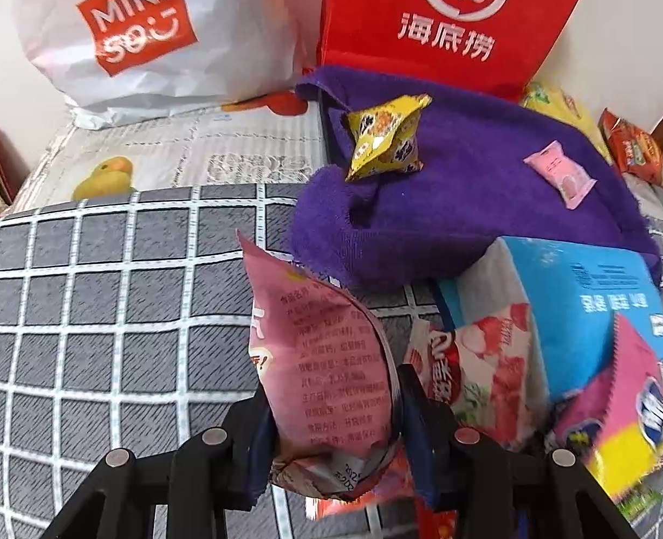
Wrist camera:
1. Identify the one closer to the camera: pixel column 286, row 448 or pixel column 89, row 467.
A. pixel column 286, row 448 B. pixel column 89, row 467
A. pixel column 286, row 448
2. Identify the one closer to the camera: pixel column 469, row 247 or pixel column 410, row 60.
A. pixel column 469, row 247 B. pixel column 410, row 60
A. pixel column 469, row 247
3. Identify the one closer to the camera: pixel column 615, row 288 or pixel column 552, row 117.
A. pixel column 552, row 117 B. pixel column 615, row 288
B. pixel column 615, row 288
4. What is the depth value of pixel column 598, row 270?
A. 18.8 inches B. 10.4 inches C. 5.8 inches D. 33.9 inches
C. 5.8 inches
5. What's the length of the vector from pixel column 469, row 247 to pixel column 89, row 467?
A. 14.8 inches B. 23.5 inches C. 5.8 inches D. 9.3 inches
D. 9.3 inches
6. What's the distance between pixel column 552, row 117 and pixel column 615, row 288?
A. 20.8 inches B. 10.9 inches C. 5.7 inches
B. 10.9 inches
